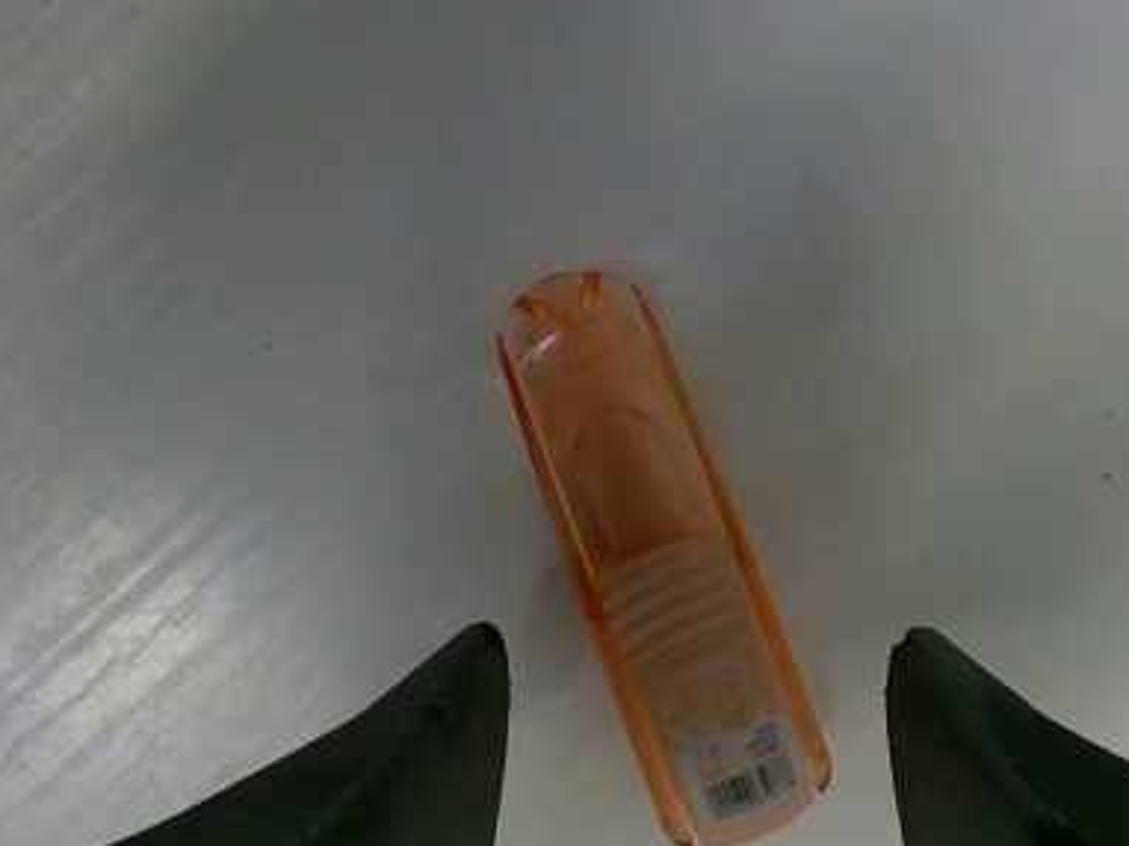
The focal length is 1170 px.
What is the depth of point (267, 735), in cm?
15.8
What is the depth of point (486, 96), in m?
0.143
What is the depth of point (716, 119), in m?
0.150
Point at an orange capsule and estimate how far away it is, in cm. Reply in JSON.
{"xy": [654, 566], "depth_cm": 15.3}
